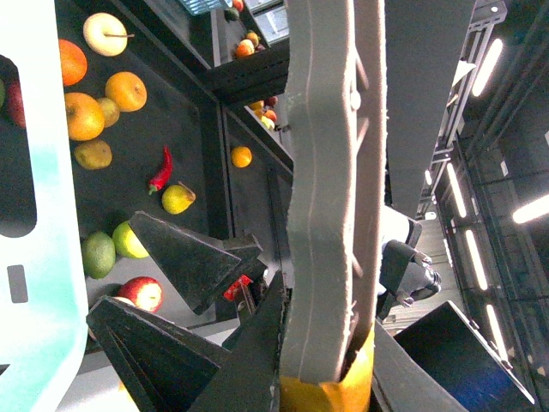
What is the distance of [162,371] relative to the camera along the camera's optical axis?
126mm

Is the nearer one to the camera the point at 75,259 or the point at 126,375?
the point at 126,375

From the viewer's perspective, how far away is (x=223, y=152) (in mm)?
1069

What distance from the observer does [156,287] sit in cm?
64.9

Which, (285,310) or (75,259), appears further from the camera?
(75,259)

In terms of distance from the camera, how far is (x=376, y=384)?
0.208 ft

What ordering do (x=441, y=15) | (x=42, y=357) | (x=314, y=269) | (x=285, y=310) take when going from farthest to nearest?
(x=441, y=15) → (x=42, y=357) → (x=285, y=310) → (x=314, y=269)

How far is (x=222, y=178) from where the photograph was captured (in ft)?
3.374

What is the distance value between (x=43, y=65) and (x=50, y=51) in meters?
0.010

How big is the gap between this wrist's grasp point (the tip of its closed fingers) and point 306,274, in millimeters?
42

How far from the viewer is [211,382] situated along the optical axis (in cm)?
6.2

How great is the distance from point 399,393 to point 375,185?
37 mm

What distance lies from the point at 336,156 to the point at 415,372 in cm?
4.3

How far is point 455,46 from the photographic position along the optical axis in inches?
15.97

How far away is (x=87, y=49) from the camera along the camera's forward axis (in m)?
0.683

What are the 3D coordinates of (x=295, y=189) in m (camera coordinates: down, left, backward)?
(-0.004, -0.004, -0.063)

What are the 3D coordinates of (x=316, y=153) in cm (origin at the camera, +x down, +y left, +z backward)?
(-1.0, -0.7, -6.0)

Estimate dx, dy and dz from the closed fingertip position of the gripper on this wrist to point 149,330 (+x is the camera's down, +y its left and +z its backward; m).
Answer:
(0.024, 0.056, -0.027)

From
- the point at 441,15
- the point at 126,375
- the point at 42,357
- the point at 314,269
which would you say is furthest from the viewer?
the point at 441,15

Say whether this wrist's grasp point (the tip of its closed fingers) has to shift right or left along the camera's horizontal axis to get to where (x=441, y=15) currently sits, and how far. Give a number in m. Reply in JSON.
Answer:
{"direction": "right", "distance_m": 0.171}

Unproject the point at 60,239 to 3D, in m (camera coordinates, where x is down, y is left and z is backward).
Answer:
(0.019, 0.139, -0.220)

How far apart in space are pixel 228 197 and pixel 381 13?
0.977m

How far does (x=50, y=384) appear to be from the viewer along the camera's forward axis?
7.50 inches

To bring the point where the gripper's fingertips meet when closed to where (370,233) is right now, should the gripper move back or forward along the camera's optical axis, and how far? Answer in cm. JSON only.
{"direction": "back", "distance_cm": 3.7}

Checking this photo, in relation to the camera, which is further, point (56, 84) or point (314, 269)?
point (56, 84)

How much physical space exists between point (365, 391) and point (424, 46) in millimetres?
449

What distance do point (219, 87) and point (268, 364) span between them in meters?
1.114
